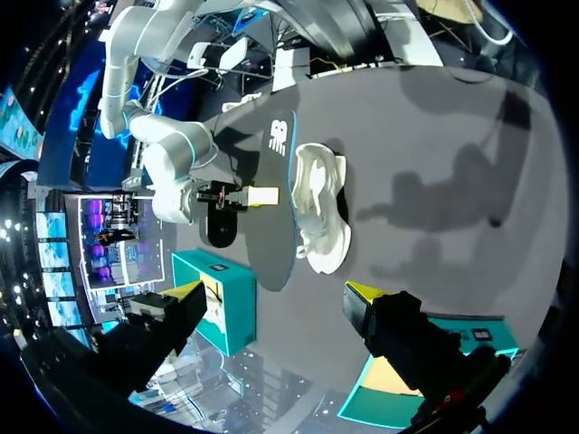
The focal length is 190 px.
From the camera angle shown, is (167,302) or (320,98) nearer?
(167,302)

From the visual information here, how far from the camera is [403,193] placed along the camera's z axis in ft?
1.154

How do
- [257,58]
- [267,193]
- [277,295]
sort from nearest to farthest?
[267,193] < [277,295] < [257,58]

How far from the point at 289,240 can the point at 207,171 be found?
666 millimetres

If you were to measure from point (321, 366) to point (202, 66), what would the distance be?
2.124 m

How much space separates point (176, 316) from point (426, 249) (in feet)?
1.425

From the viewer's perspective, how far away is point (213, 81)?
210.1 cm

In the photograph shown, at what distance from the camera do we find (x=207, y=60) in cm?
167.0

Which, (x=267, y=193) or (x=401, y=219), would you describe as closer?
(x=267, y=193)

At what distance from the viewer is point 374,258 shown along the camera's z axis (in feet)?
1.280

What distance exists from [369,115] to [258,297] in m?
0.629

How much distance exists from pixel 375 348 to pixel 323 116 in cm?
51.5

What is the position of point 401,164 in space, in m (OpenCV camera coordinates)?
(0.258, -0.114, 0.350)

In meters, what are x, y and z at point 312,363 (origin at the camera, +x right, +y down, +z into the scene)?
(0.094, 0.472, 0.475)

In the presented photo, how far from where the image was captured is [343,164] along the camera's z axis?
42.1cm

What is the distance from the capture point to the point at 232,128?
675mm

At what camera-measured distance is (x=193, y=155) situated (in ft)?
1.329

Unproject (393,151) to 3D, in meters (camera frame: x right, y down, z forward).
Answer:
(0.245, -0.145, 0.359)

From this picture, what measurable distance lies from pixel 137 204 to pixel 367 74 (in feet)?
19.310

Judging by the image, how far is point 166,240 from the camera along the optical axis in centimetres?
319.5

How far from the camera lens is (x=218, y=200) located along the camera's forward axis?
286 mm

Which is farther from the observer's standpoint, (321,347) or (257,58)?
(257,58)

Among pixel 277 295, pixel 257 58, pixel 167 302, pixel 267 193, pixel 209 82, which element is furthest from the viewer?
pixel 209 82
